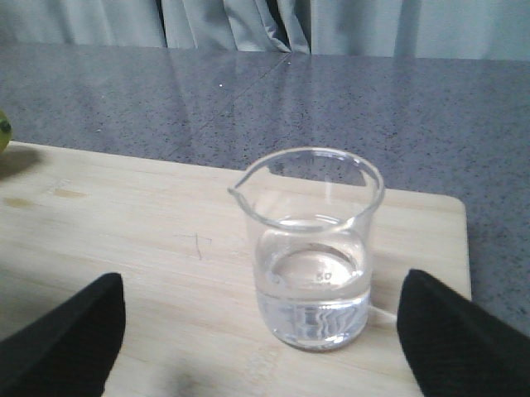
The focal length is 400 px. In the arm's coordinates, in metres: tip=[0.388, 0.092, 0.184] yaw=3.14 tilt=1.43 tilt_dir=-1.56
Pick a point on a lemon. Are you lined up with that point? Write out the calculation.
Lemon: at (6, 132)
Where the gripper would land if lowered vertically: (283, 387)
Error right in the image ≈ -0.173 m
Error up in the image ≈ 0.174 m
Image right, in the arm's axes = (cos(yaw), sin(yaw)) = (cos(3.14), sin(3.14)) = (-1.000, 0.002)
Image up, in the arm's axes = (-sin(yaw), cos(yaw)) = (-0.002, -1.000)
Move = error right × image right + error up × image up = -0.173 × (-1.000, 0.002) + 0.174 × (-0.002, -1.000) = (0.173, -0.174) m
New position = tip + move = (0.388, 0.092) + (0.173, -0.174) = (0.561, -0.082) m
Distance to move = √(0.173² + (-0.174)²) = 0.245 m
Lined up (within 0.02 m)? 0.245 ≥ 0.02, so no
